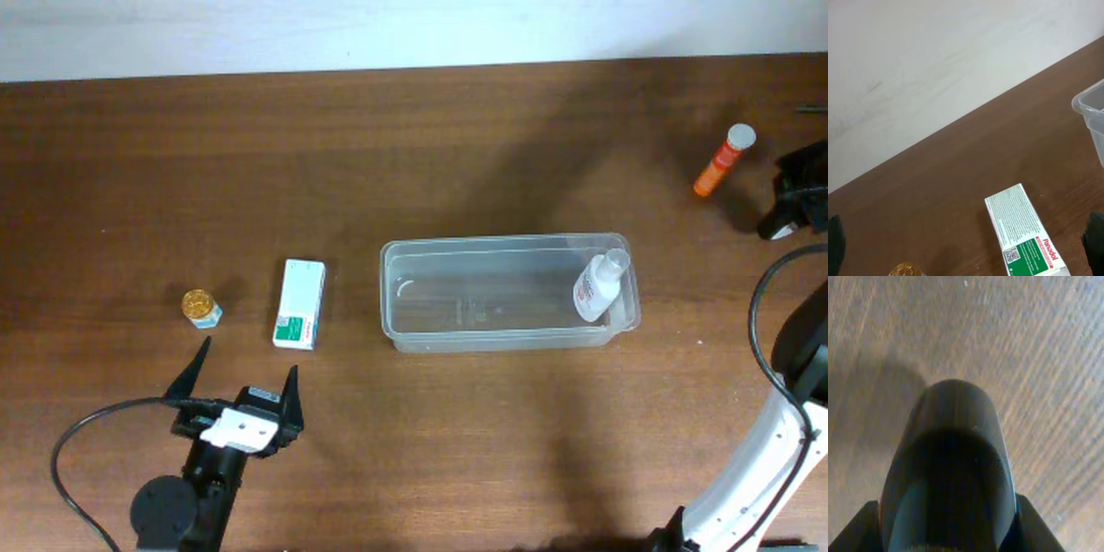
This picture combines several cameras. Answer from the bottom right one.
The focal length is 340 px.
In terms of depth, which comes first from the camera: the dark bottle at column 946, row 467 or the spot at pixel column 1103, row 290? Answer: the dark bottle at column 946, row 467
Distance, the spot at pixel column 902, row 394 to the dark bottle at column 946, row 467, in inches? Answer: 4 in
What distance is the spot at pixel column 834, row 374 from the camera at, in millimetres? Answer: 169 mm
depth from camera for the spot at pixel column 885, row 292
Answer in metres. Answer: 0.15 m
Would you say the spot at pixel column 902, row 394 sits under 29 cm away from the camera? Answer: yes
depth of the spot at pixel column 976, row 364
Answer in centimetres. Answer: 17 cm
